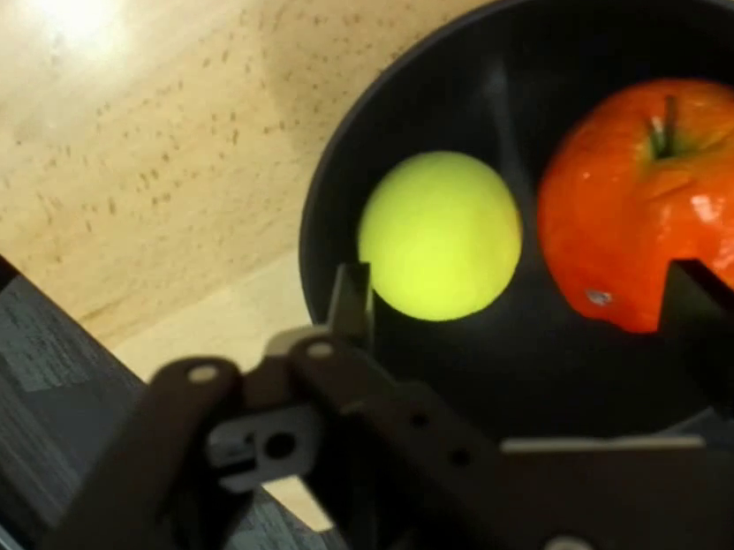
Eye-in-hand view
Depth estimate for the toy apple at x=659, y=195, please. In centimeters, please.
17.2 cm.
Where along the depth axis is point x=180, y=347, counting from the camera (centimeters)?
31.3 cm.
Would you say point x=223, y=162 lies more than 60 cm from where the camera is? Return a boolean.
False
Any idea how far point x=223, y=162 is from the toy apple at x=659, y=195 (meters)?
0.163 m.
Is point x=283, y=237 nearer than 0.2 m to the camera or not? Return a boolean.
False
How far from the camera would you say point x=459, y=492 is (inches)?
2.9 in.
